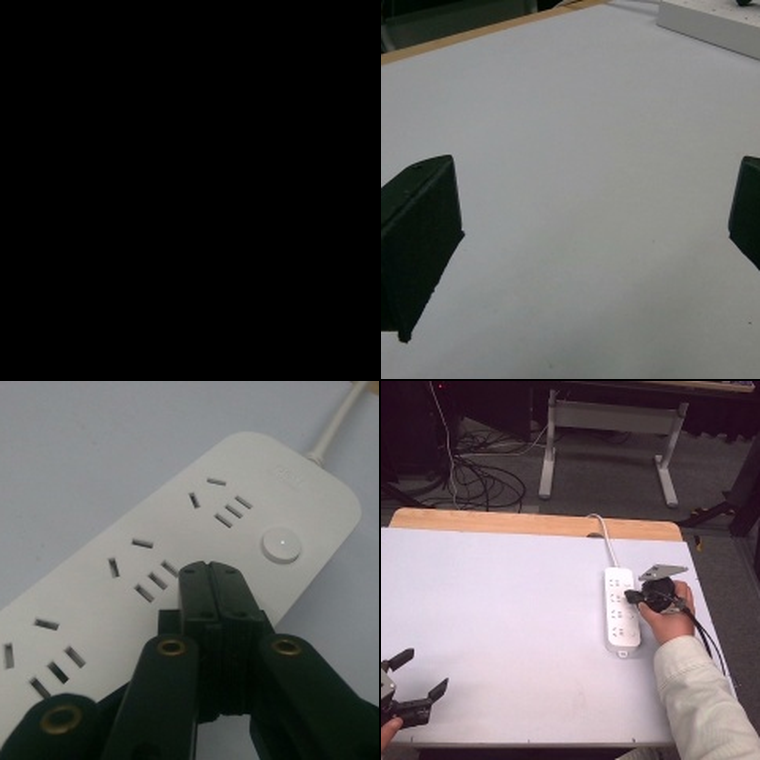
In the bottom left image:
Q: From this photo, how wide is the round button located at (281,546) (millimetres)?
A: roughly 15 millimetres
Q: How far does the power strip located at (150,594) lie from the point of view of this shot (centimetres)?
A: roughly 11.3 centimetres
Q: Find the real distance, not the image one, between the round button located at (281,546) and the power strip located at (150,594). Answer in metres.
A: roughly 0.051 metres
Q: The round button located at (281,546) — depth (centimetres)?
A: roughly 12.4 centimetres
